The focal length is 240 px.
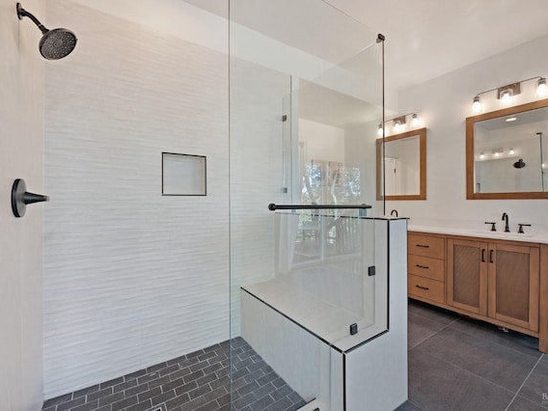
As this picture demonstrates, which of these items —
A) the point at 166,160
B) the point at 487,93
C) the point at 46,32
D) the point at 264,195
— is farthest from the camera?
the point at 487,93

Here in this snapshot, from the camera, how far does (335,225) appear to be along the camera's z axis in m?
1.88

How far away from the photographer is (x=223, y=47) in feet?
6.71

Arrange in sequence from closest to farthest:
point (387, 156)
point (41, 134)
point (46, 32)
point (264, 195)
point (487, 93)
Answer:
point (46, 32) → point (41, 134) → point (264, 195) → point (487, 93) → point (387, 156)

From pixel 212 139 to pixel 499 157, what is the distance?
9.51 feet

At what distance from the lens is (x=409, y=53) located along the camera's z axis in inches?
105

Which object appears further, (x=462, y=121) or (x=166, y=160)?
(x=462, y=121)

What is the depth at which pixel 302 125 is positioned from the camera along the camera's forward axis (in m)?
2.25

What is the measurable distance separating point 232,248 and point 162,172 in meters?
0.80

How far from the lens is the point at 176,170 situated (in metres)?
1.89

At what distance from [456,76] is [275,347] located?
3.49 metres

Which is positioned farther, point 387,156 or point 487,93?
point 387,156

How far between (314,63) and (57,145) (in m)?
2.28

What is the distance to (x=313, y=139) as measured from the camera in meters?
2.26

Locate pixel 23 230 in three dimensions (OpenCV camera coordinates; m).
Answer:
(-1.13, 0.11, 1.07)

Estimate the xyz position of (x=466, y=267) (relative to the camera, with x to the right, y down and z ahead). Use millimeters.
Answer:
(1839, 596, 2398)

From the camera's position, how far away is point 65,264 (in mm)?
1481

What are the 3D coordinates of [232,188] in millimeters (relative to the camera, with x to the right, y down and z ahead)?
(-362, -144, 2070)

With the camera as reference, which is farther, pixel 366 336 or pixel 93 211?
pixel 93 211

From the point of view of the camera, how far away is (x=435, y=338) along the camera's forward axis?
2.16m

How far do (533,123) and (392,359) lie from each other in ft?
8.72

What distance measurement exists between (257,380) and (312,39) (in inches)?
110

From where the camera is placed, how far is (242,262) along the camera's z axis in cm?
197
